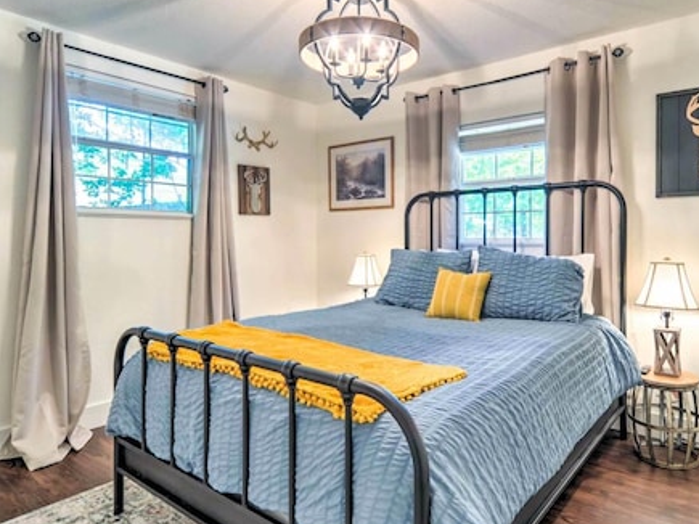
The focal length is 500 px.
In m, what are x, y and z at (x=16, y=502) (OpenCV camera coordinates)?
(-1.48, 1.07, 2.17)

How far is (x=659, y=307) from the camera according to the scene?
8.55ft

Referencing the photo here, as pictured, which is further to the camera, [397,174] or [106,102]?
[397,174]

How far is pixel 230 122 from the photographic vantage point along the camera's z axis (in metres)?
3.85

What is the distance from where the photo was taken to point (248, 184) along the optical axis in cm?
395

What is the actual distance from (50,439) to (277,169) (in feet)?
8.32

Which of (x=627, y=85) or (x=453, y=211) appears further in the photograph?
(x=453, y=211)

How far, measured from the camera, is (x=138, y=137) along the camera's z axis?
3319 mm

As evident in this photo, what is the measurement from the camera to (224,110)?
3663mm

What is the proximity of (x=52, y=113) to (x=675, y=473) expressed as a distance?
3728 mm

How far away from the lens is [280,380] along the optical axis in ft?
4.81

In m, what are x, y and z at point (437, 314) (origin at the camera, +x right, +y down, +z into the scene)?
(0.48, 0.29, 2.80)

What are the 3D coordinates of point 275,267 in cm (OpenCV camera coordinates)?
(-63, 5, 420)

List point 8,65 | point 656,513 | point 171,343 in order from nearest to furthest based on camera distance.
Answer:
point 171,343, point 656,513, point 8,65

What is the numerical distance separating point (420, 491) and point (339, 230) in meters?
3.42

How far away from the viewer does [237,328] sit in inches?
86.7

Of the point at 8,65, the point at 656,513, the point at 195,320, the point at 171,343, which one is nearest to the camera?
the point at 171,343

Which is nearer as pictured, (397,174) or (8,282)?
(8,282)

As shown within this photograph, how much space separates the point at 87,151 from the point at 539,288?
2775 millimetres

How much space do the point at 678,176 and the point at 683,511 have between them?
5.72ft

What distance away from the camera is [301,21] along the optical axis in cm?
282

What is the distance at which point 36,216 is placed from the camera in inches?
104

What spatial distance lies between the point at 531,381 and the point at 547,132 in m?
2.05
